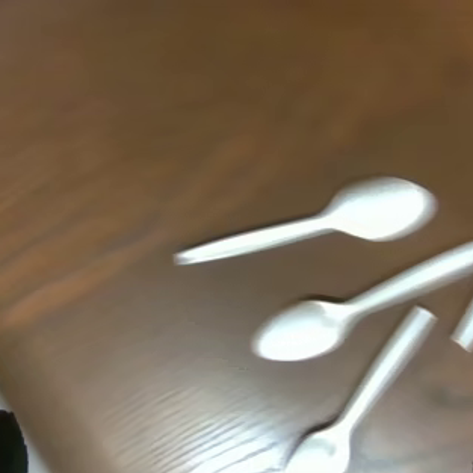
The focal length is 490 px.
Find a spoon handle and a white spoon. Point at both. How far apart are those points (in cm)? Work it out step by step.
Spoon handle: at (407, 339), depth: about 34.4 cm
White spoon: at (302, 333), depth: about 34.3 cm
Offset in the image plane: about 7.4 cm
Depth offset = 34.4 - 34.3 = 0.1 cm
Straight-line distance = sqrt(offset in the image plane^2 + depth offset^2) = sqrt(7.4^2 + 0.1^2) = 7.4 cm
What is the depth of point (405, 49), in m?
0.32
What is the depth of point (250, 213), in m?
0.33
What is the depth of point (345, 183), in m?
0.33
